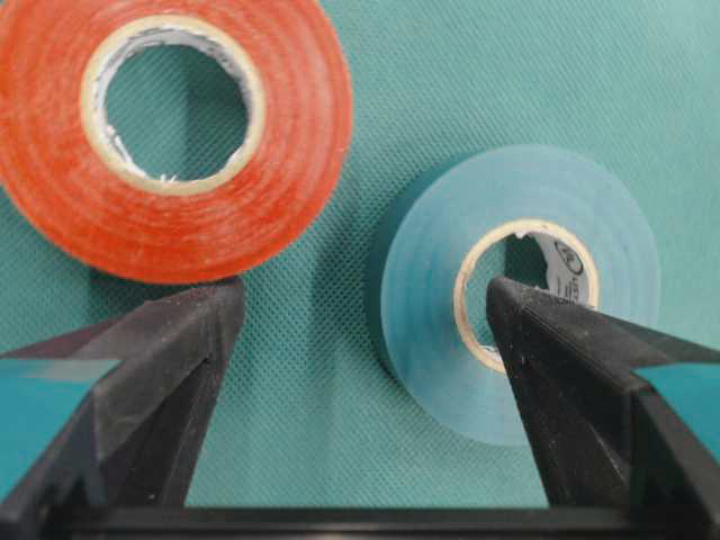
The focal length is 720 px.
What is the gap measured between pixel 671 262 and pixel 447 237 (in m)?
0.073

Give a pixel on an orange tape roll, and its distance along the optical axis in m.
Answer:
(170, 231), 0.150 m

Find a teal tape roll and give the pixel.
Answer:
(422, 293)

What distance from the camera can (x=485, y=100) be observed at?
0.179 metres

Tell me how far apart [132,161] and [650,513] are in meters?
0.127

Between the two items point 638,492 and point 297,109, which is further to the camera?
point 297,109

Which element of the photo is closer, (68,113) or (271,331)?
(68,113)

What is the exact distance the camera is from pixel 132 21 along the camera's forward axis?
0.144 metres

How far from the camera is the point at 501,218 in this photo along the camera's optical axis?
0.543 ft

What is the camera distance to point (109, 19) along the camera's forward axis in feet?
0.470

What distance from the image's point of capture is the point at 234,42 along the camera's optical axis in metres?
0.149

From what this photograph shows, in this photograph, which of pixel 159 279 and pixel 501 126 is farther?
pixel 501 126

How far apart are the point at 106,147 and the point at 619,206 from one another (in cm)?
11.7

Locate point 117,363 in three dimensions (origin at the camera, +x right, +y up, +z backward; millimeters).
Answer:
(-34, -15, -105)

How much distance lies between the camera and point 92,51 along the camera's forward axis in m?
0.143

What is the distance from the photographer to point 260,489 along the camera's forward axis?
17.7 centimetres

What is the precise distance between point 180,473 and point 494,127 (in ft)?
0.365

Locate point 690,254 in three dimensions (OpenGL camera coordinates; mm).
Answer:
(94, 3, -196)

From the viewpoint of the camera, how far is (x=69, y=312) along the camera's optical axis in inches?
6.45
